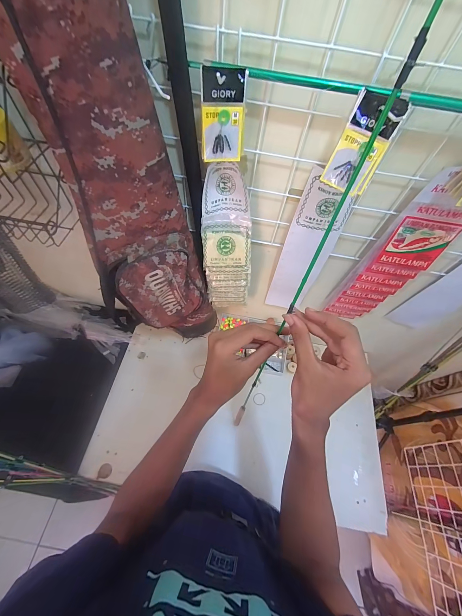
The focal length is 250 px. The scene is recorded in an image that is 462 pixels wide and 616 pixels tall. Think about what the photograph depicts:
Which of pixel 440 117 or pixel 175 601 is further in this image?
pixel 440 117

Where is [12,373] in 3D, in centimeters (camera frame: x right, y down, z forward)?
(-66.3, 19.9, 75.1)

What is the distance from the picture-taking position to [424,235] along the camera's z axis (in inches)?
16.55

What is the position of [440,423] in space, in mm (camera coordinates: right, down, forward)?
(785, 432, 928)

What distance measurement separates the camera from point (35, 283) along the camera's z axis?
357 mm

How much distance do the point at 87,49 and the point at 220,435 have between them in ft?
2.648

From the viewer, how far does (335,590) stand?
0.908 ft

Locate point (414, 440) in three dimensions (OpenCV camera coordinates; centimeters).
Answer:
(75.6, 54.4, 102.2)

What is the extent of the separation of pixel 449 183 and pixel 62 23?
1.568 feet

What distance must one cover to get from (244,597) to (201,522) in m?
0.147

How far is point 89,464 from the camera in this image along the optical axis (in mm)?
656

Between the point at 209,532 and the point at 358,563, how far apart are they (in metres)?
1.265

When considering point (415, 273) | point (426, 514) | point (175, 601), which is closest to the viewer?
point (175, 601)

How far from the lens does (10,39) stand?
8.70 inches

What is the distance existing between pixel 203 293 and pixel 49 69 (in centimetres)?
40.3

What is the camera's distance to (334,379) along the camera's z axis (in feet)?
0.827

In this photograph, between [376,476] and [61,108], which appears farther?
[376,476]

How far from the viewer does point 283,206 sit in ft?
1.476

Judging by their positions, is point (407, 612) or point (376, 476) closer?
point (376, 476)

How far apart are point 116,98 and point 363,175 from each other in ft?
0.981

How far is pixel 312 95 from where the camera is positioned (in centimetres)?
31.3

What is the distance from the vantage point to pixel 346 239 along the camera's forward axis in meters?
0.501

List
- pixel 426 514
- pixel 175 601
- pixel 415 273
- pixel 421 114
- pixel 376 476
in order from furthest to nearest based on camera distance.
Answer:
pixel 426 514 → pixel 376 476 → pixel 415 273 → pixel 421 114 → pixel 175 601
